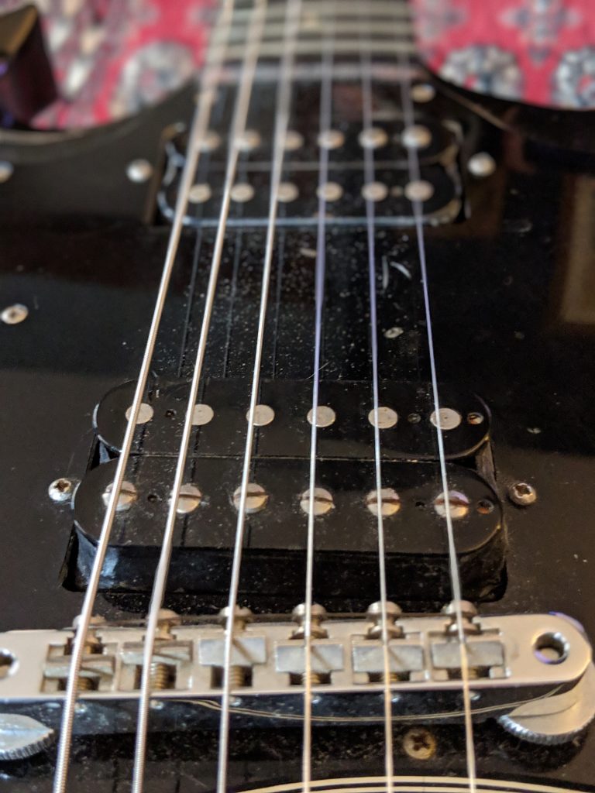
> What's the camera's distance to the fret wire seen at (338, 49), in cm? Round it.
34 cm.
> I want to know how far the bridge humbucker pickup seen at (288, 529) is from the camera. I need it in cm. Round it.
22 cm.
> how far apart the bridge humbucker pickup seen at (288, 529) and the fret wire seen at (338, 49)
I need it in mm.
161 mm.
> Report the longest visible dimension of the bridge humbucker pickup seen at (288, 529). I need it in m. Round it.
0.07 m.
